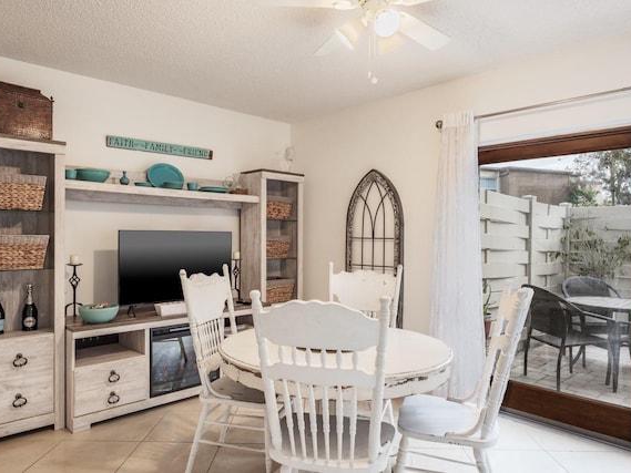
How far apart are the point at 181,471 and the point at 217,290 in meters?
1.02

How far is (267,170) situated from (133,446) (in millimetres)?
2669

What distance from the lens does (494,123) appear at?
3433 mm

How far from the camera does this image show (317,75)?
3548 millimetres

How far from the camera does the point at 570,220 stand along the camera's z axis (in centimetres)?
325

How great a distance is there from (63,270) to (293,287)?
2.21 meters

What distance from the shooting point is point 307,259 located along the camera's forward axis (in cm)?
487

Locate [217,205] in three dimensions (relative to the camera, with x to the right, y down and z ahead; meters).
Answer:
(-0.93, -0.29, 4.28)

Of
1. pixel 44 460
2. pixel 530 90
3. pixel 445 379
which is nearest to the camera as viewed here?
pixel 445 379

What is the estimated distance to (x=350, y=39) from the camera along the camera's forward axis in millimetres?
2314

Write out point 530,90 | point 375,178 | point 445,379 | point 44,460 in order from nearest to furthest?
point 445,379 < point 44,460 < point 530,90 < point 375,178

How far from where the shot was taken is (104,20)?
8.60ft

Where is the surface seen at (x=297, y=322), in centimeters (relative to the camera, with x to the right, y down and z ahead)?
(-6, 30, 159)

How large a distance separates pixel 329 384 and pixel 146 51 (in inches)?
102

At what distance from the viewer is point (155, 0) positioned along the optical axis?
241cm

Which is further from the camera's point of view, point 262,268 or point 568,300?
point 262,268

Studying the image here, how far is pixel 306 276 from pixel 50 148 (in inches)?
107

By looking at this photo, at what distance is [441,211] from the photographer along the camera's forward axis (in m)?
3.55

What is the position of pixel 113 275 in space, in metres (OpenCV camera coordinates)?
(-1.65, 0.32, 3.67)

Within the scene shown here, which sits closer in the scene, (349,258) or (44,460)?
(44,460)

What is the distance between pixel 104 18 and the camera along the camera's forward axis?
260cm

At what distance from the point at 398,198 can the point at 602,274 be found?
1.63 metres

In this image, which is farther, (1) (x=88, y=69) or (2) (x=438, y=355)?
(1) (x=88, y=69)
